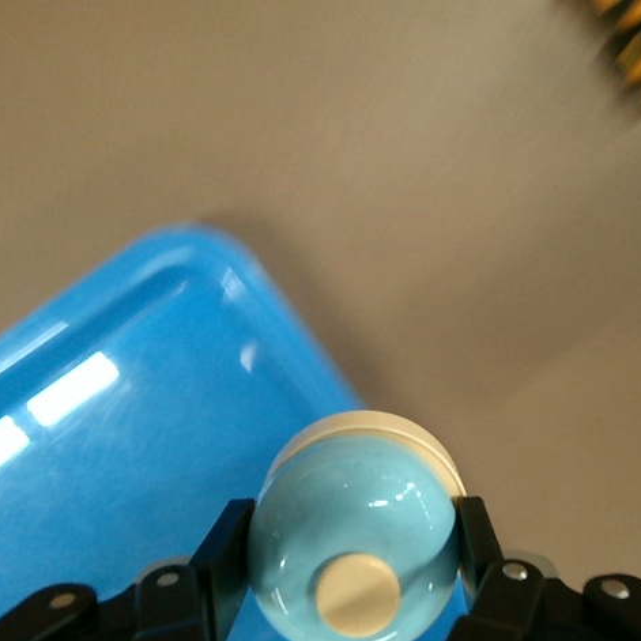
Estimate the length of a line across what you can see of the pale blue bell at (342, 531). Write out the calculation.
Physical size ≈ 5.5 cm
Edges: (251, 525), (456, 540)
Size in the image = √((456 − 251)² + (540 − 525)²) = 206 px
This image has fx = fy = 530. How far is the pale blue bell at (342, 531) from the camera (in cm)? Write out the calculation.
Distance from the camera = focal length × physical size / size in the image = 530 × 5.5 / 206 = 14.2 cm
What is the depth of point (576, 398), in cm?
28.2
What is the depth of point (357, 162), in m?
0.252
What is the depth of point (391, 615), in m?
0.128
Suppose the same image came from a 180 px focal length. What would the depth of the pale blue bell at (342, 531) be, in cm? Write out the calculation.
Distance from the camera = focal length × physical size / size in the image = 180 × 5.5 / 206 = 4.8 cm
